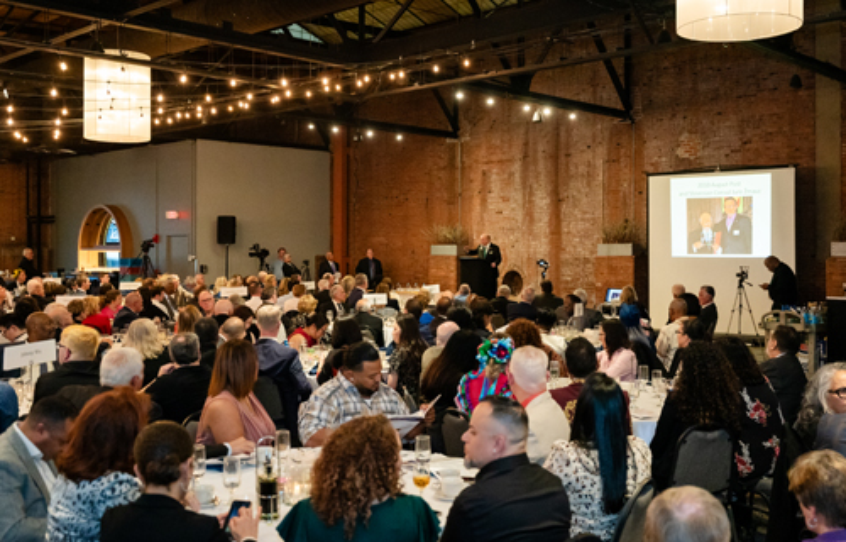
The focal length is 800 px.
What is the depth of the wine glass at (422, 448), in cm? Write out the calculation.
Opposite edges: (422, 434), (422, 459)
Real size ~ 11.0 cm
Size in the image = 459 - 434 = 25 px
Distance from the camera = focal length * real size / size in the image = 800 * 11.0 / 25 = 352.0 cm
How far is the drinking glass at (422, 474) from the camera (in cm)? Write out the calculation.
Opposite edges: (421, 457), (421, 495)
Real size ~ 16.6 cm
Size in the image = 495 - 457 = 38 px
Distance from the camera = focal length * real size / size in the image = 800 * 16.6 / 38 = 349.5 cm
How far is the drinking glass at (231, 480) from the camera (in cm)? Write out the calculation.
Opposite edges: (229, 455), (229, 504)
Real size ~ 20.8 cm
Size in the image = 504 - 455 = 49 px
Distance from the camera = focal length * real size / size in the image = 800 * 20.8 / 49 = 339.6 cm
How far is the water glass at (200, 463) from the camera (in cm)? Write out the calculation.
Opposite edges: (199, 443), (198, 477)
Real size ~ 15.5 cm
Size in the image = sqrt((199 - 198)**2 + (477 - 443)**2) = 34 px
Distance from the camera = focal length * real size / size in the image = 800 * 15.5 / 34 = 364.7 cm
